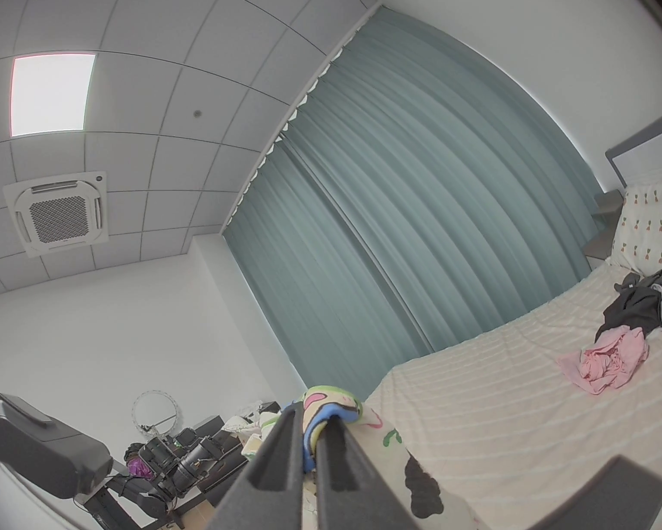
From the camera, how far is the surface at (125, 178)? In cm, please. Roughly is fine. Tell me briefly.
Somewhere near 145 centimetres.
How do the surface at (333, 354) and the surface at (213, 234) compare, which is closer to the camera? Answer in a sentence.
Pretty sure it's the surface at (333, 354).
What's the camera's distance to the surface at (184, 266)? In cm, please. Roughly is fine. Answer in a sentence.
Its depth is about 274 centimetres.
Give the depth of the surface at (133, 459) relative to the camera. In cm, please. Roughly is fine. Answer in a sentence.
I'd estimate 99 centimetres.
